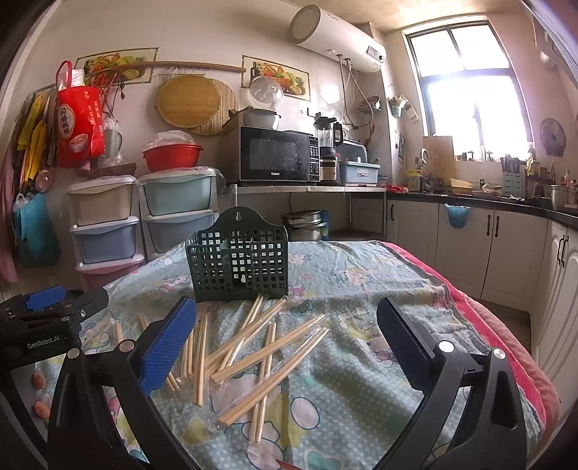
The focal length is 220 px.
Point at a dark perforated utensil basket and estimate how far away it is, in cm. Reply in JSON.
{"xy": [237, 258], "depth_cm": 36.9}
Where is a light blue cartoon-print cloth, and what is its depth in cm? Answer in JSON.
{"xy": [342, 408], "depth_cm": 15.3}
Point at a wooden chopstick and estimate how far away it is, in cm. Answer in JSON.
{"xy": [219, 376], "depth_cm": 19.0}
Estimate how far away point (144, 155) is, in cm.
80.7
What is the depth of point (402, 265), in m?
0.511
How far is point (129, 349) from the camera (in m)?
0.061
